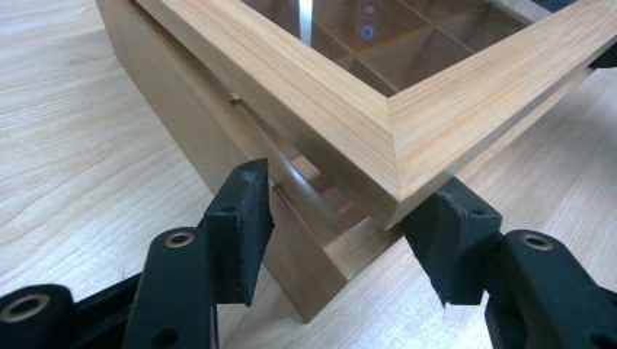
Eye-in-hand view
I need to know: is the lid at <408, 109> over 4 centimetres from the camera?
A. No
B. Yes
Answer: B. Yes
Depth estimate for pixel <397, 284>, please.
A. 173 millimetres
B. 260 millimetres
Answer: A. 173 millimetres
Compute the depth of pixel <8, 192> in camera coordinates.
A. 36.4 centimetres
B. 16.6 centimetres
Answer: B. 16.6 centimetres
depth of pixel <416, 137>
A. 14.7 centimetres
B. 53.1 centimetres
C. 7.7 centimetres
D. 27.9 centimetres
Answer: C. 7.7 centimetres
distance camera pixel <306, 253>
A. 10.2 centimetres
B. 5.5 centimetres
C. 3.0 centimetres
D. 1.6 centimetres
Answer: A. 10.2 centimetres
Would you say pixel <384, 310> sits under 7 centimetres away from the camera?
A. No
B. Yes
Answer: A. No
